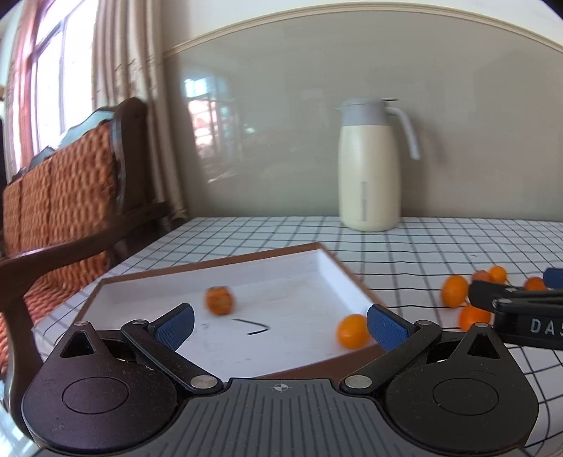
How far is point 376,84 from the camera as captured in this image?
0.525 m

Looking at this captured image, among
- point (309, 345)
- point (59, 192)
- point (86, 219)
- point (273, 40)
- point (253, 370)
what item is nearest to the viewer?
point (253, 370)

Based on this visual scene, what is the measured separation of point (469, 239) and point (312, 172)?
0.412m

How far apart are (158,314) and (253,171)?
495 millimetres

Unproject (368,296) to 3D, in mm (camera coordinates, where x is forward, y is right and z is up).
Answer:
(254, 88, -54)

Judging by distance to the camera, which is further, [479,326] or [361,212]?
[361,212]

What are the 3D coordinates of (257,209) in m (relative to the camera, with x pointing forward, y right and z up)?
(0.739, -0.068, 0.095)

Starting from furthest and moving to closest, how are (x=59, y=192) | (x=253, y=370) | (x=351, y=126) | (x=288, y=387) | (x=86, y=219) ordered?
(x=59, y=192) → (x=86, y=219) → (x=351, y=126) → (x=253, y=370) → (x=288, y=387)

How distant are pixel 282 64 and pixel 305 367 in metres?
0.680

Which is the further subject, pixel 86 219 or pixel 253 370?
pixel 86 219

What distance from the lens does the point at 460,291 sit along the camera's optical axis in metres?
0.251

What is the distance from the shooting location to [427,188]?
1.900 feet

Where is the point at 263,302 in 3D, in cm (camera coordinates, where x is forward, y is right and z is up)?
(33.1, -2.3, -7.6)

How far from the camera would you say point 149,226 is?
0.689 metres

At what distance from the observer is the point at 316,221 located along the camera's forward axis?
61.8 cm

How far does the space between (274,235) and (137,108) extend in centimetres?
56.6

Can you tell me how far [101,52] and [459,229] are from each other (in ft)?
3.987

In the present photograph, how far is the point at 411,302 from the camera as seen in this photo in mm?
294

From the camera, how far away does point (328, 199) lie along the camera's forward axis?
2.198 feet

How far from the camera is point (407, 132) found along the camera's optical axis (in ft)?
1.466

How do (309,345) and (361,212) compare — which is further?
(361,212)

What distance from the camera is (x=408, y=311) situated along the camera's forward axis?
28.0 centimetres

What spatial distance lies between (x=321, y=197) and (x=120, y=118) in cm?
60.5
